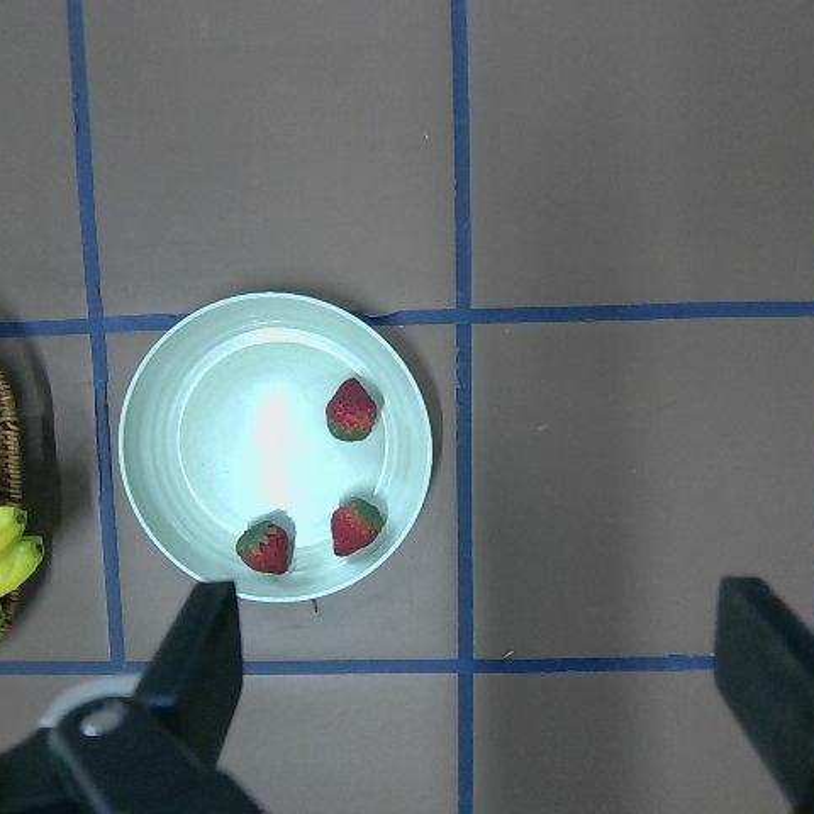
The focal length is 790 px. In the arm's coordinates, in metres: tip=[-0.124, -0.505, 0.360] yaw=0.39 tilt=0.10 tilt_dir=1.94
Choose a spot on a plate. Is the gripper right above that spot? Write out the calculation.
Plate: at (229, 448)
Spot straight below the gripper: (449, 406)
Error right in the picture ≈ -0.143 m
Error up in the picture ≈ -0.024 m
Picture right, in the arm's axes = (cos(yaw), sin(yaw)) = (cos(0.39), sin(0.39)) = (0.925, 0.380)
Picture up, in the arm's axes = (-sin(yaw), cos(yaw)) = (-0.380, 0.925)
Move = error right × picture right + error up × picture up = -0.143 × (0.925, 0.380) + (-0.024) × (-0.380, 0.925) = (-0.123, -0.077) m
Target = tip + move = (-0.124, -0.505) + (-0.123, -0.077) = (-0.247, -0.582) m
Length of the move = √((-0.123)² + (-0.077)²) = 0.145 m
Lined up (within 0.02 m)? 0.145 ≥ 0.02, so no
